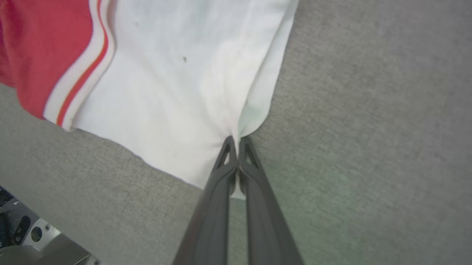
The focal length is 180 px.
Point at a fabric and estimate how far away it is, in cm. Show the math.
Position in the image: (194, 68)
Edges: (116, 46), (270, 101)
Size in pixels = √((270 − 116)² + (101 − 46)²) = 164 px
True size ≈ 9.7 cm
Depth = focal length × true size / size in pixels = 180 × 9.7 / 164 = 10.6 cm
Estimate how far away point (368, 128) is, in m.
0.098
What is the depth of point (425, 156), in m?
0.096
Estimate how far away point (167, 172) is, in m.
0.104
